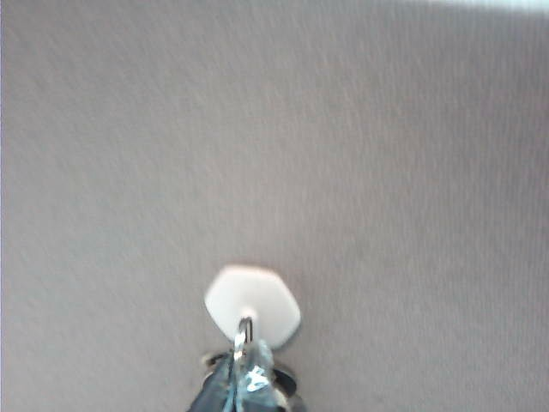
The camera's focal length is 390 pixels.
From the camera's point of view, is the spot at <323, 378> more than 300 millimeters away?
no

I want to know how far the spot at <255, 80> is from the spot at <137, 368>. I need it in mm. Digits only.
126

the camera and the spot at <452, 393> less than 100 millimeters apart?
no

what is distance between the spot at <42, 157> and the spot at <112, 16>
I need it in mm. Digits only.
52

the spot at <112, 16> vs the spot at <198, 380>, which is further away
spot at <198, 380>

